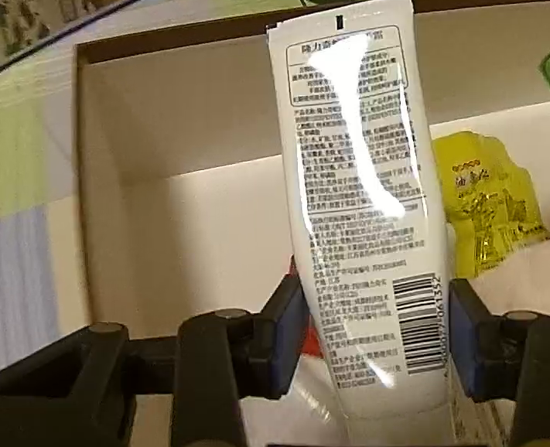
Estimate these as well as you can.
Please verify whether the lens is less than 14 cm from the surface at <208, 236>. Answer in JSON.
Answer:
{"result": false}
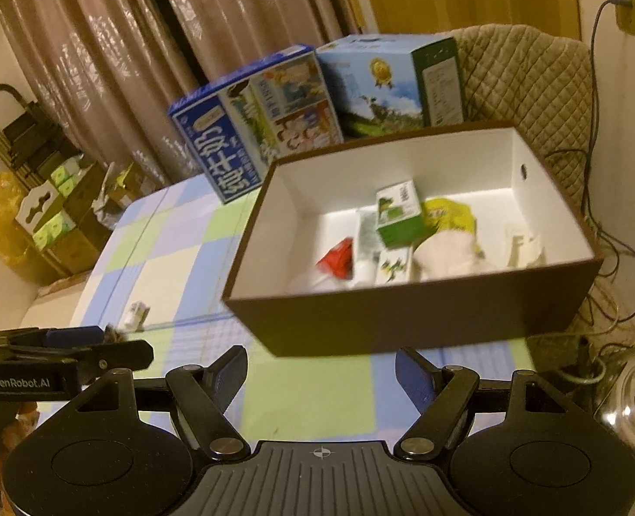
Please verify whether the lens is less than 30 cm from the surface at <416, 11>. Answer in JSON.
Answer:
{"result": false}
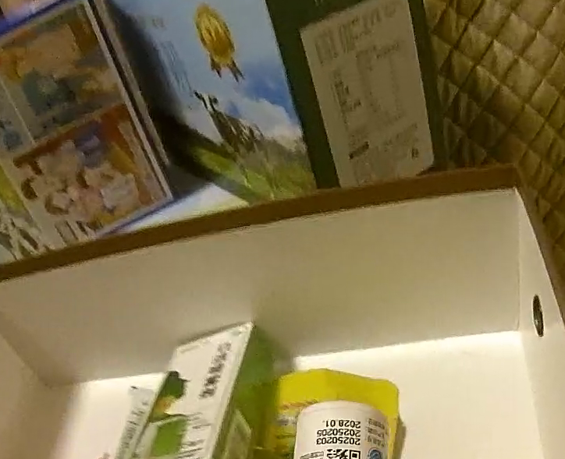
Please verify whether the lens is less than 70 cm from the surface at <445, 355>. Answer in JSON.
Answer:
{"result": true}
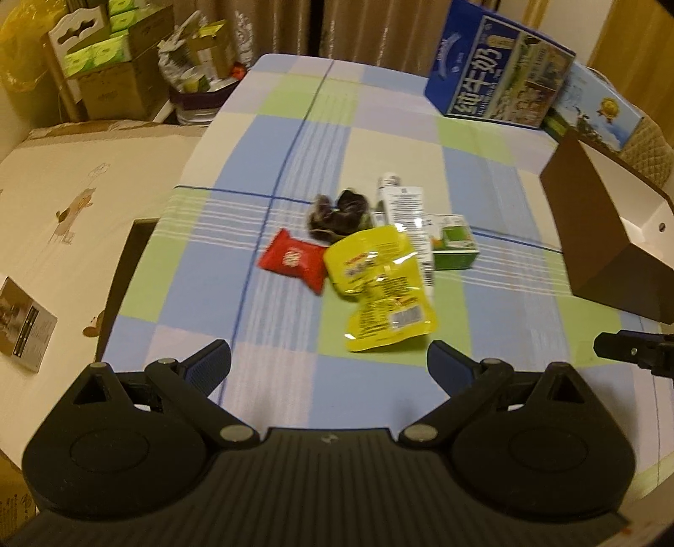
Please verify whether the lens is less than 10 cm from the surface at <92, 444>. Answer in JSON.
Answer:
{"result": true}
